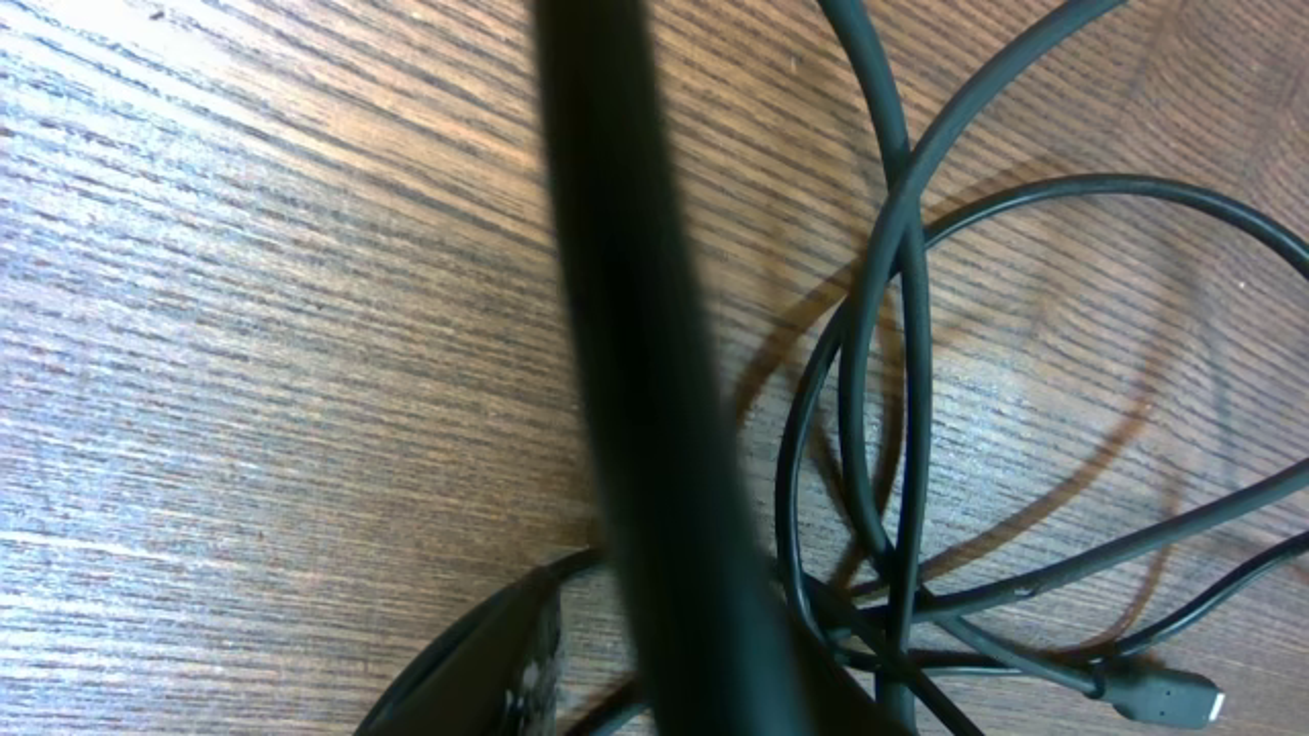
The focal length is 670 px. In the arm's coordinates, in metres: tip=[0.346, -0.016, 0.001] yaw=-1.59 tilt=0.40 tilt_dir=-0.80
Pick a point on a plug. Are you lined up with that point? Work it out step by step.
Plug: pixel (1160, 696)
Spot straight below the gripper: (630, 569)
Error right in the picture ≈ 0.129 m
Error up in the picture ≈ -0.051 m
Picture right, in the arm's axes = (cos(yaw), sin(yaw)) = (cos(-1.59), sin(-1.59)) = (-0.019, -1.000)
Picture up, in the arm's axes = (-sin(yaw), cos(yaw)) = (1.000, -0.019)
Move = error right × picture right + error up × picture up = 0.129 × (-0.019, -1.000) + (-0.051) × (1.000, -0.019) = (-0.053, -0.128) m
New position = tip + move = (0.346, -0.016) + (-0.053, -0.128) = (0.293, -0.144) m
Length of the move = √((-0.053)² + (-0.128)²) = 0.139 m
Lined up (within 0.02 m)? 0.139 ≥ 0.02, so no
